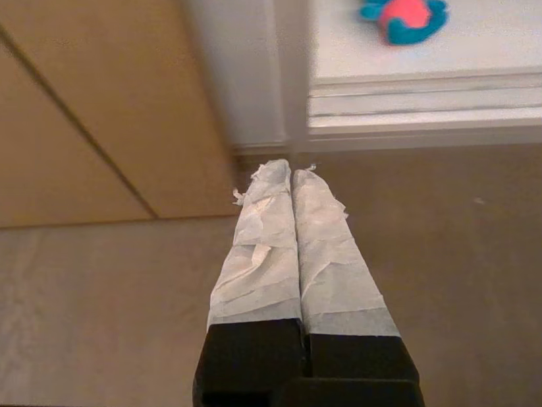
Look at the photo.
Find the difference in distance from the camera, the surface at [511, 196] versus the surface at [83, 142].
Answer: 23 centimetres
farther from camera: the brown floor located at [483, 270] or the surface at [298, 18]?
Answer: the brown floor located at [483, 270]
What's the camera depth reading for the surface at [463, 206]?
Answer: 73 centimetres
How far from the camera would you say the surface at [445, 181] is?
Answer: 75 centimetres
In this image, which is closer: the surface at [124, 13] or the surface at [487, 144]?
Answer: the surface at [124, 13]
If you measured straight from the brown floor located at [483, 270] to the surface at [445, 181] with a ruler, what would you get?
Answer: 16 centimetres
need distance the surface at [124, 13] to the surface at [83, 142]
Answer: 21 centimetres
